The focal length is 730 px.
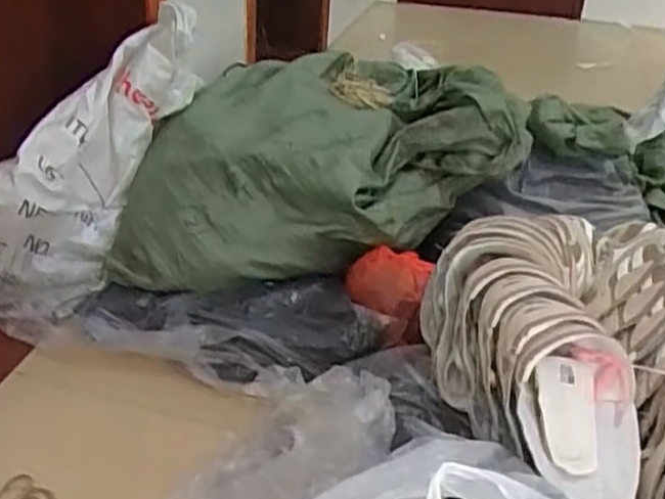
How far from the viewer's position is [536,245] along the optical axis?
1047 mm

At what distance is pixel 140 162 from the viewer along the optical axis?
1.387m

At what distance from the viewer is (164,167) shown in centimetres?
136.5

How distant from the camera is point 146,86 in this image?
134.1cm

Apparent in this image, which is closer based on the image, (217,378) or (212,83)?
(217,378)

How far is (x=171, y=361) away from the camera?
3.988ft

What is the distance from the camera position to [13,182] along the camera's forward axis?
1182 millimetres

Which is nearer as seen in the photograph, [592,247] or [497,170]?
[592,247]

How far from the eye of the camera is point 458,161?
1.411 metres

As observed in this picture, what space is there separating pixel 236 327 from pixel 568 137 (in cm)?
76.1

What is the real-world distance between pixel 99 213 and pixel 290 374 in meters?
0.499

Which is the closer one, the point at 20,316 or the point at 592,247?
the point at 592,247

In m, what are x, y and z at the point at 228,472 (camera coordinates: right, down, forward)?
(-0.133, 0.284, 0.937)

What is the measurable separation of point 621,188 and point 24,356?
1202 millimetres

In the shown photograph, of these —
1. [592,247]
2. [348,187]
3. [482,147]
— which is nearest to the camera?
[592,247]

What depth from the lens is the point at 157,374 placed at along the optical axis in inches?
47.97

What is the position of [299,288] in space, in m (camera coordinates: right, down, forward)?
(-0.057, 0.067, 1.246)

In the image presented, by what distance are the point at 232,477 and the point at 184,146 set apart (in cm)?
66.0

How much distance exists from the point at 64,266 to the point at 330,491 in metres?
0.769

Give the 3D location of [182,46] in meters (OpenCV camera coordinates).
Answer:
(-0.285, -0.386, 1.355)

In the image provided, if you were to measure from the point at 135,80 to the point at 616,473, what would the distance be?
1028 mm

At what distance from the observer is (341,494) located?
740mm

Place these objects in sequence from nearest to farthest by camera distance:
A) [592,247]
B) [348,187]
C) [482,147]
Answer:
[592,247], [348,187], [482,147]
